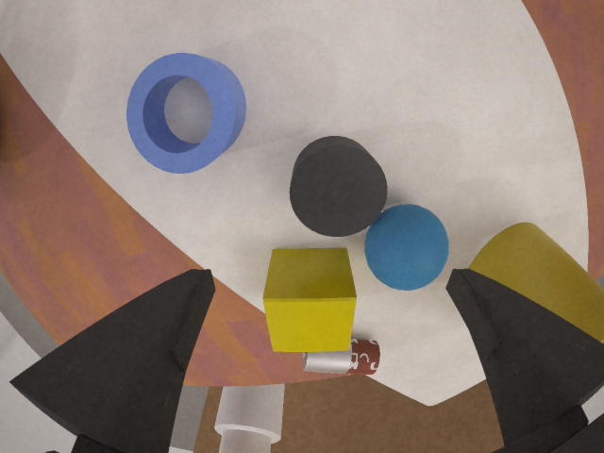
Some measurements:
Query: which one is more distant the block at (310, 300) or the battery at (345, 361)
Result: battery
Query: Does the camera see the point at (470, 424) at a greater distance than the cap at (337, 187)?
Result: Yes
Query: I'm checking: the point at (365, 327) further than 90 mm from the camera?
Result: Yes
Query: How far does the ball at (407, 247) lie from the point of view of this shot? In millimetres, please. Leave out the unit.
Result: 97
